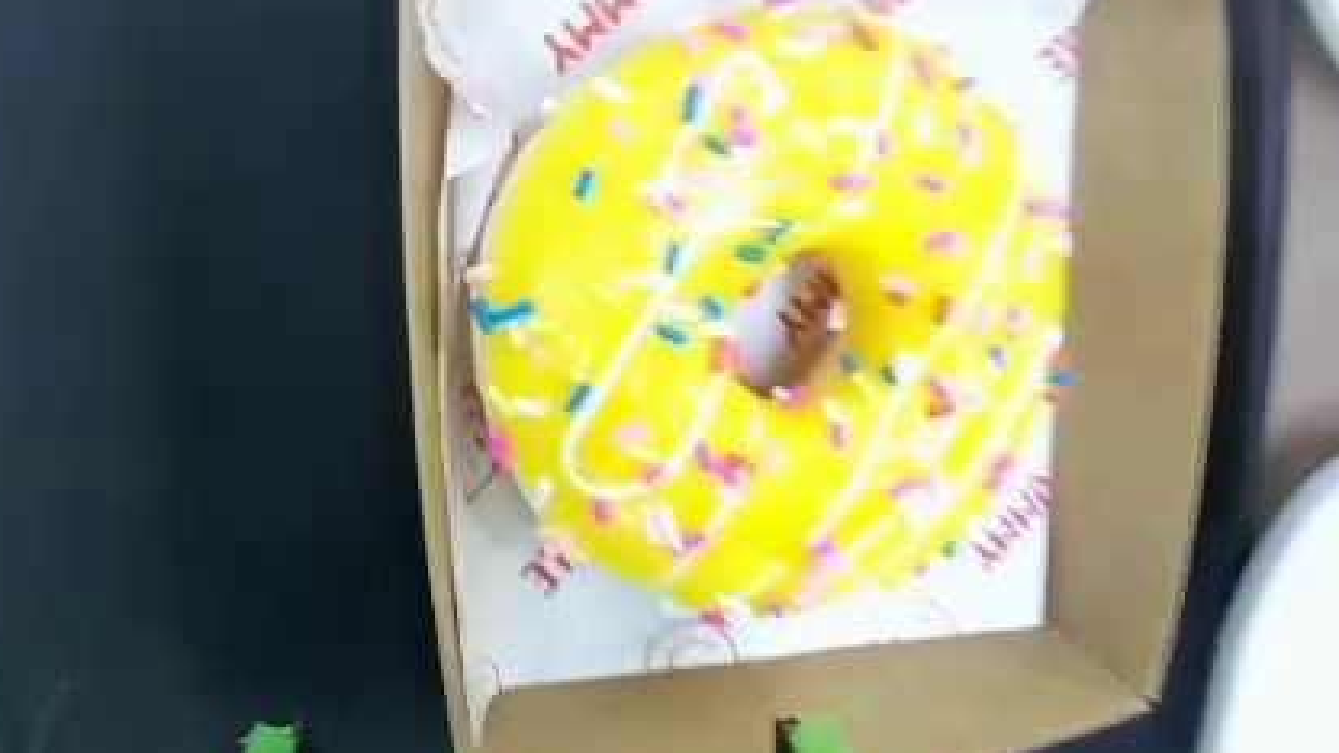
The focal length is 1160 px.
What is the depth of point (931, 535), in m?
0.176
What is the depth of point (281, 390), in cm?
18.2
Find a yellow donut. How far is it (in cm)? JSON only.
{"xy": [754, 143], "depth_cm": 14.6}
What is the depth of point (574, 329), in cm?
15.1
